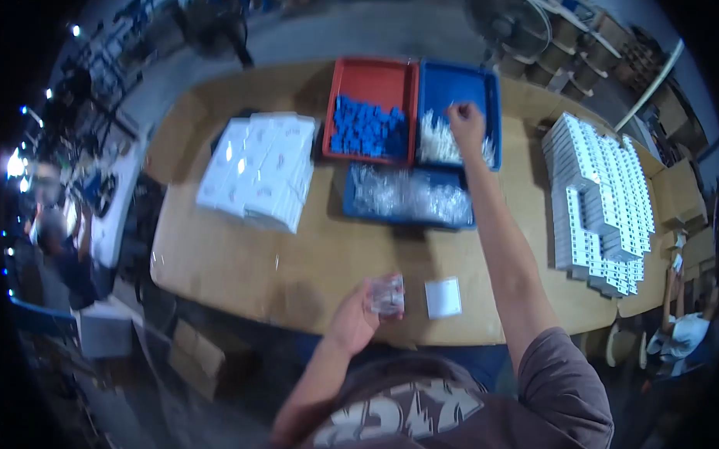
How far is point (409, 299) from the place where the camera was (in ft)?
1.82

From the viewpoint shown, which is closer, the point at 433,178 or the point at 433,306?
the point at 433,306

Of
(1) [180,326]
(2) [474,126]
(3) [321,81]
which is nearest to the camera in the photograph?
(2) [474,126]

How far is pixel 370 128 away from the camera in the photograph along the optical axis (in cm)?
60.6

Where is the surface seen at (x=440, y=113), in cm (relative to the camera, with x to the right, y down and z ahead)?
(22.2, -31.1, 58.4)

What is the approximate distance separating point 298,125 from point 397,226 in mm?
360

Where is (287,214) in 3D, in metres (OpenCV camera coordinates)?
(-0.173, -0.025, 0.553)

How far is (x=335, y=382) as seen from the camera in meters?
0.34

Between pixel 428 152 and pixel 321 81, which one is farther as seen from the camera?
pixel 321 81

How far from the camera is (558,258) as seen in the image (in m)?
0.52

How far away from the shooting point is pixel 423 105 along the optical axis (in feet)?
1.92

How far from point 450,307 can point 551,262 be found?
0.36 meters

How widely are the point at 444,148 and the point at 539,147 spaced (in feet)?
1.40

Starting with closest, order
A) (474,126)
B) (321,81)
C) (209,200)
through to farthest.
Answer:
(474,126), (209,200), (321,81)

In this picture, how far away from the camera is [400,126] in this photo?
60.7cm

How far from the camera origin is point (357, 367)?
1.550 ft

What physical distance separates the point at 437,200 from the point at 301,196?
35.7cm

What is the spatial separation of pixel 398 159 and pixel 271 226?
0.39 m

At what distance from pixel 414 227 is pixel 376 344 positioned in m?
0.35

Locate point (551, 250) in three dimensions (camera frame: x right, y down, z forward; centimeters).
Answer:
(58.2, 7.4, 54.5)

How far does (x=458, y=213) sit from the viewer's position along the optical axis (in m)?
0.57

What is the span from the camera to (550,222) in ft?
1.86

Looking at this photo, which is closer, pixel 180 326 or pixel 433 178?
pixel 433 178
